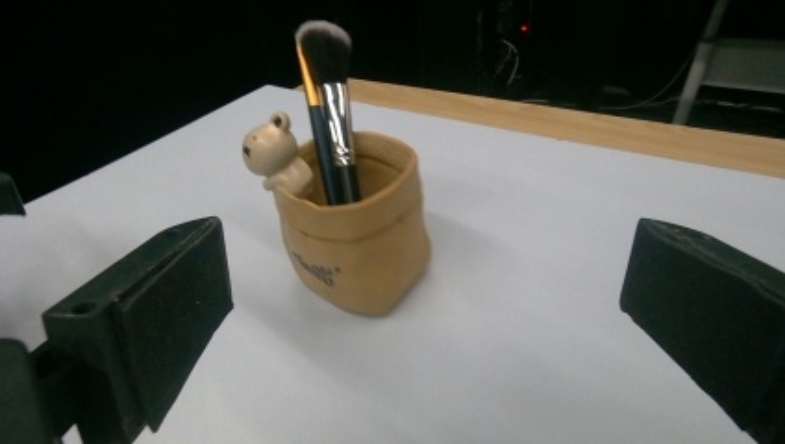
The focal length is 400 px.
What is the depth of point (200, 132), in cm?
45.8
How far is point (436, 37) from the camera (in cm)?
131.5
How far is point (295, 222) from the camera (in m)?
0.19
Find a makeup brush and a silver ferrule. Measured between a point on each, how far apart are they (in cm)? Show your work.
Makeup brush: at (323, 39), depth ≈ 21.2 cm
Silver ferrule: at (334, 89), depth ≈ 21.3 cm
Difference across the image ≈ 2.7 cm
Depth difference = 21.3 - 21.2 = 0.1 cm
Distance = √(difference across the image² + depth difference²) = √(2.7² + 0.1²) = 2.7 cm
